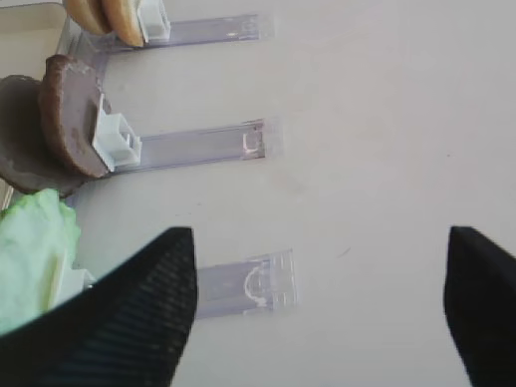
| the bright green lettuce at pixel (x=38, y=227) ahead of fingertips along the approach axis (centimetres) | 13 |
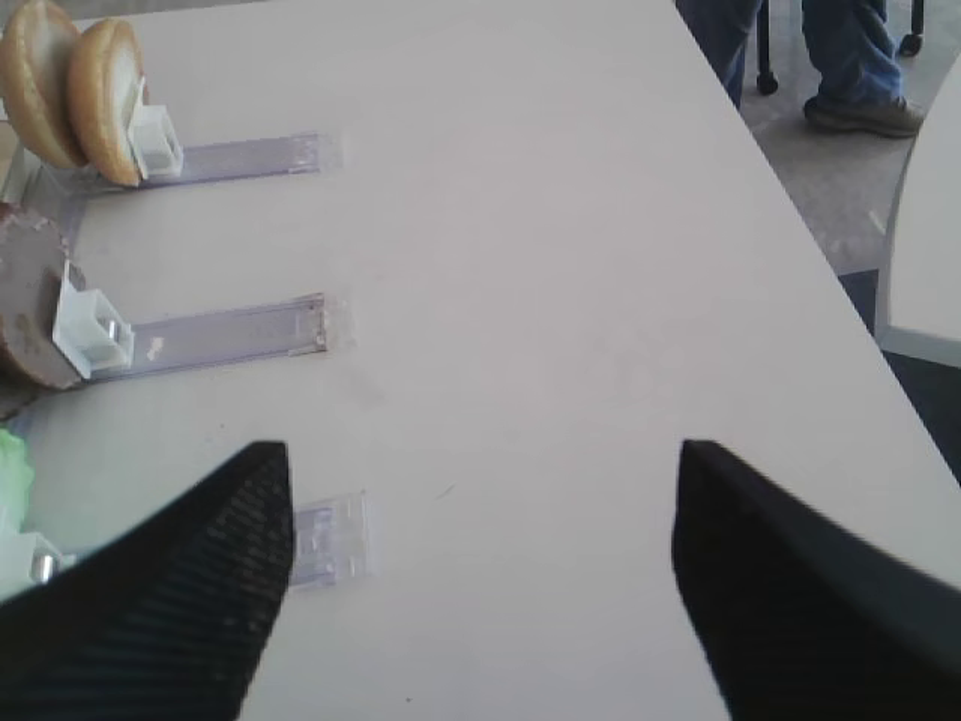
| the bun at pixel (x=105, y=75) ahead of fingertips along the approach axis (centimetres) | 33 |
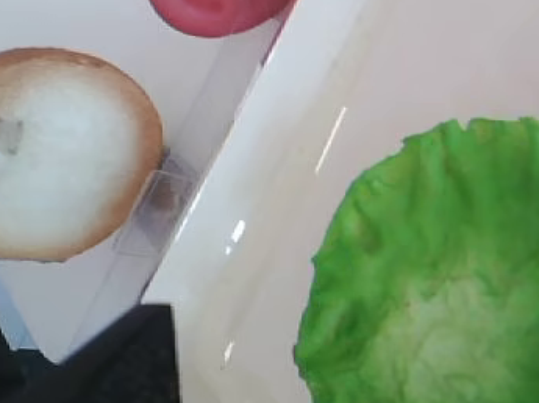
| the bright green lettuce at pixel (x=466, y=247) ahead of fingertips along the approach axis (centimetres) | 8 |
